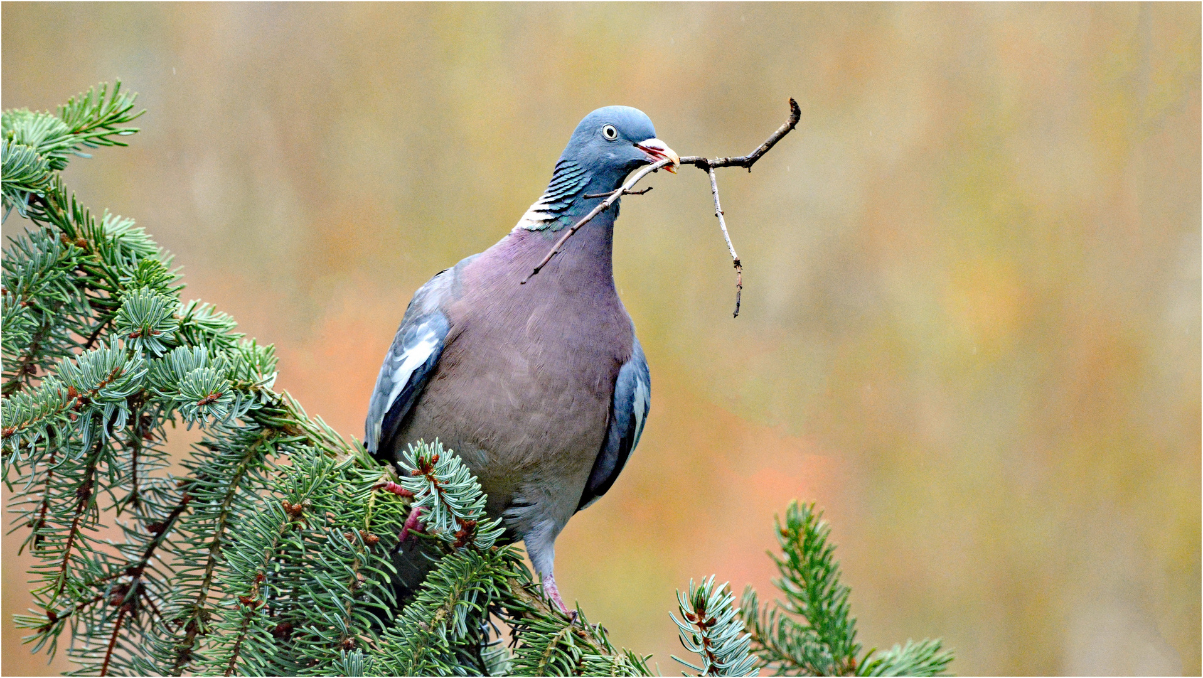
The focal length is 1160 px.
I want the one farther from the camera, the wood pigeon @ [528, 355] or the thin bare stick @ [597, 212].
Farther: the wood pigeon

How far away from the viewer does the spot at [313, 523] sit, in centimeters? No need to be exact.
Its depth is about 63 centimeters.

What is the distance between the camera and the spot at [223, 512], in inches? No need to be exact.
Estimated at 26 inches.

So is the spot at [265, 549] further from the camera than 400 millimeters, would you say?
Yep

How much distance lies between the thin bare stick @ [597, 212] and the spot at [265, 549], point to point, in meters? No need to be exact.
Around 0.25 meters, point to point.

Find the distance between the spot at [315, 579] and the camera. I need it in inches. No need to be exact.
The depth is 25 inches.

